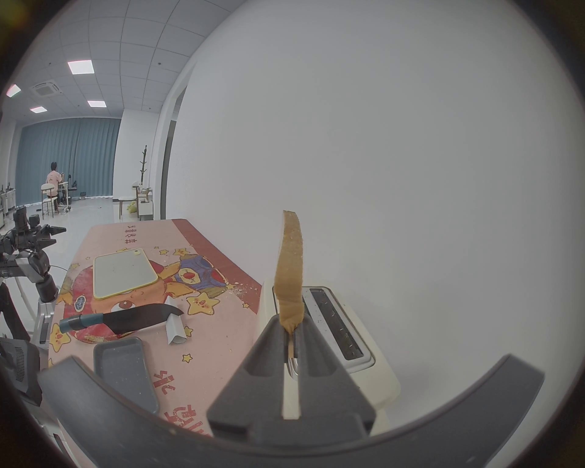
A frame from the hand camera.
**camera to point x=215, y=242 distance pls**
66 cm

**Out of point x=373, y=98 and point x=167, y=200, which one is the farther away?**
Point x=167, y=200

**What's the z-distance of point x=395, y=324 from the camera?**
25 cm

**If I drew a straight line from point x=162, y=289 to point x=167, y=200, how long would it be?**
148 cm

